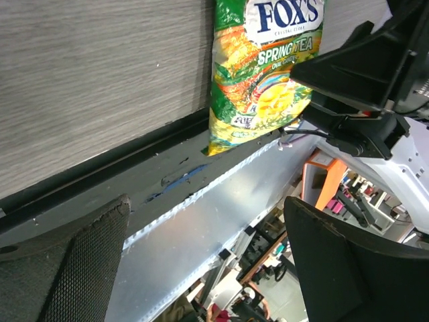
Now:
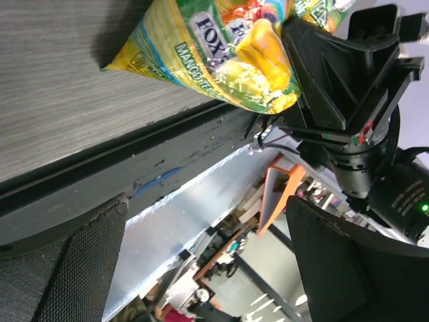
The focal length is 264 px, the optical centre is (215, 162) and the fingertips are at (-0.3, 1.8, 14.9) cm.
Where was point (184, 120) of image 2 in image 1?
[204, 119]
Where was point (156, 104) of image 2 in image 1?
[172, 105]
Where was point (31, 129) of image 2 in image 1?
[64, 133]
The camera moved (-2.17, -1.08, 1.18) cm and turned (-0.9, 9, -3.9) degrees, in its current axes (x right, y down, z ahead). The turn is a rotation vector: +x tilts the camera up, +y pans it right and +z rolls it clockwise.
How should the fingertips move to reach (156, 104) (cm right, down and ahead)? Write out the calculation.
Same point in image 1: (172, 105)
Lens distortion: small
With the camera's turn undone = (172, 105) rotated by (0.9, -9, 3.9) degrees = (132, 94)
Disparity in x = 132 - 156 = -24 px
Pixels from centre = 132 - 215 = -83 px
Depth = (focal length * move right - pixels from centre * move ahead) / disparity = (264 * (-2.17) - (-83) * 1.18) / (-24) = (-572.88 - (-97.94)) / (-24) = -474.94 / (-24) = 19.8 cm
Right of the camera = (x - centre x) * depth / focal length = (156 - 215) * 19.8 / 264 = -4.4 cm
Down from the camera = (y - centre y) * depth / focal length = (104 - 162) * 19.8 / 264 = -4.4 cm
From the fingertips = (right, down, depth) - fingertips = (-4.4, -4.4, 19.8) - (-0.3, 1.8, 14.9) = (-4.1, -6.2, 4.9) cm
Would the fingertips close on that exact spot? no
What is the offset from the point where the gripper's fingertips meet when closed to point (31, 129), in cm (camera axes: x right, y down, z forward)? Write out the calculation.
Same point in image 1: (64, 133)
Lens distortion: small
With the camera's turn undone = (64, 133) rotated by (0.9, -9, 3.9) degrees = (5, 112)
Disparity in x = 5 - 31 = -26 px
Pixels from centre = 5 - 215 = -210 px
Depth = (focal length * move right - pixels from centre * move ahead) / disparity = (264 * (-2.17) - (-210) * 1.18) / (-26) = (-572.88 - (-247.8)) / (-26) = -325.08 / (-26) = 12.5 cm
Right of the camera = (x - centre x) * depth / focal length = (31 - 215) * 12.5 / 264 = -8.7 cm
Down from the camera = (y - centre y) * depth / focal length = (129 - 162) * 12.5 / 264 = -1.6 cm
From the fingertips = (right, down, depth) - fingertips = (-8.7, -1.6, 12.5) - (-0.3, 1.8, 14.9) = (-8.4, -3.4, -2.4) cm
Would the fingertips close on that exact spot? no
